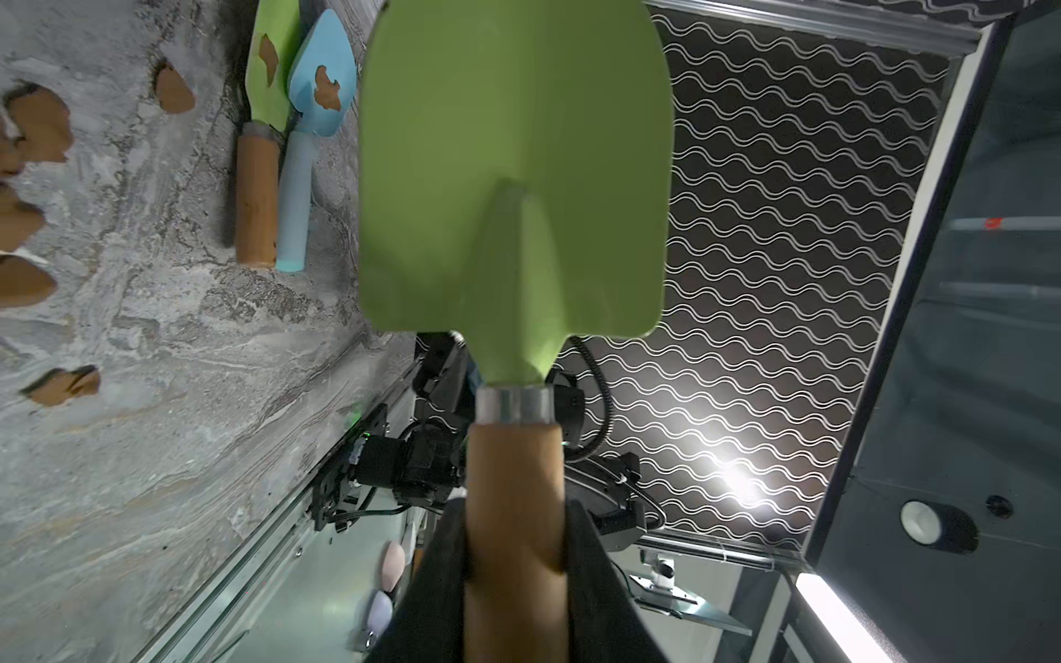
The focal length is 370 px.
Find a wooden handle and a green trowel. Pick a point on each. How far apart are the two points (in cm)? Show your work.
Wooden handle: at (517, 578), depth ≈ 7.3 cm
Green trowel: at (517, 134), depth ≈ 9.3 cm
Offset across the image ≈ 9.1 cm
Depth offset = 9.3 − 7.3 = 2.0 cm
Total distance = √(offset across the image² + depth offset²) = √(9.1² + 2.0²) = 9.3 cm
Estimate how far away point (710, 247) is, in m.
0.746
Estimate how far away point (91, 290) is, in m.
0.176
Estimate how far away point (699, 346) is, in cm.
78.4
